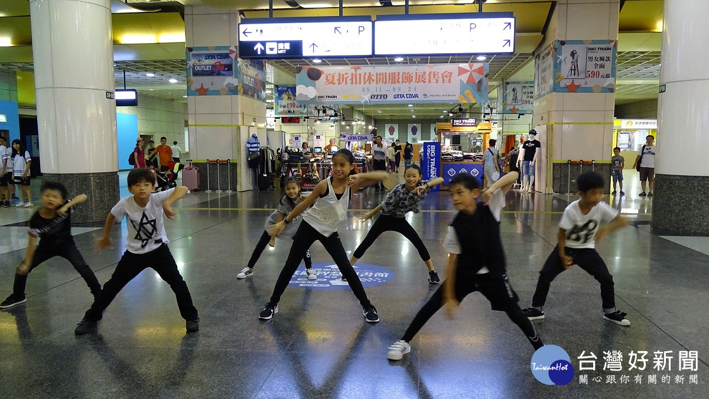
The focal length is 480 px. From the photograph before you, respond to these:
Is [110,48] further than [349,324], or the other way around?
[110,48]

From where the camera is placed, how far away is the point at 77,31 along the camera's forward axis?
9.12 metres

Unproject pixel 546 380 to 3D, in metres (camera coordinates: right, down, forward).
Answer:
(1.24, 1.17, 3.13)

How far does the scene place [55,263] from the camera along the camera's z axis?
634 cm

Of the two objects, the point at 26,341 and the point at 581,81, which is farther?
the point at 581,81

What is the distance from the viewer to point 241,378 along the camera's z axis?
10.5 ft

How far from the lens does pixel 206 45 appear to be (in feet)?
51.2

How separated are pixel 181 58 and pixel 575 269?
16.3 m

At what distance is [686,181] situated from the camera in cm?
827

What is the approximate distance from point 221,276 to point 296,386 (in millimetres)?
2937

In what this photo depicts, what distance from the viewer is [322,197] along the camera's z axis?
416 centimetres

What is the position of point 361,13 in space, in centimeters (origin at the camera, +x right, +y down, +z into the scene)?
(21, -563, 1465)

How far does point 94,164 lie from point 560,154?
12.8 metres

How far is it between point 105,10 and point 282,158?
960cm

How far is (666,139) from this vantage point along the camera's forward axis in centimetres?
850

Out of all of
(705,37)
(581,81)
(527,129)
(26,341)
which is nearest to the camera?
(26,341)

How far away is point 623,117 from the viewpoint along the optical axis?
4325cm

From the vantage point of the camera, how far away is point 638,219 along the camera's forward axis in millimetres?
9992

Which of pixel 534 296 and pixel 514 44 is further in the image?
pixel 514 44

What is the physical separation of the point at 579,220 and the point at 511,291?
117 centimetres

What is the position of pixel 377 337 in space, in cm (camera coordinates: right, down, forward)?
(18, 111, 388)

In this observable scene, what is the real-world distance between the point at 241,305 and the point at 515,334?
8.27 feet

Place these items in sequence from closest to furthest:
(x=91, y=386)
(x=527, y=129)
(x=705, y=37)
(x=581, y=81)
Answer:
(x=91, y=386)
(x=705, y=37)
(x=581, y=81)
(x=527, y=129)
